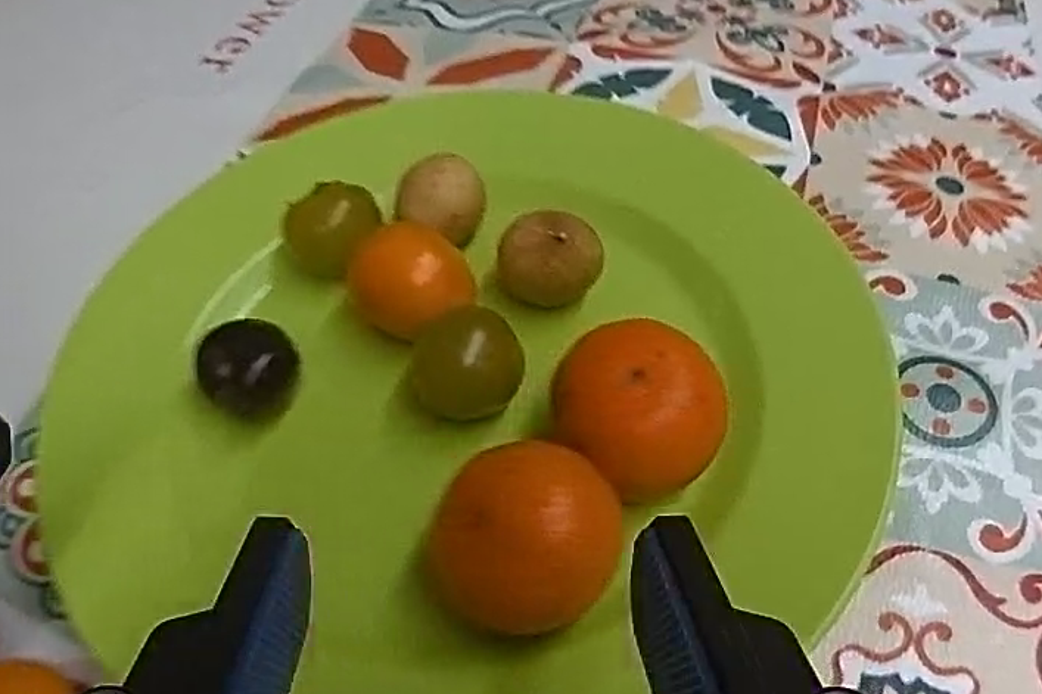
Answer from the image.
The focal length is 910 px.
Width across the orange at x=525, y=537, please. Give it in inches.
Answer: It measures about 1.5 inches.
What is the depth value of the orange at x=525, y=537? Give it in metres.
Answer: The orange at x=525, y=537 sits about 0.170 metres away.
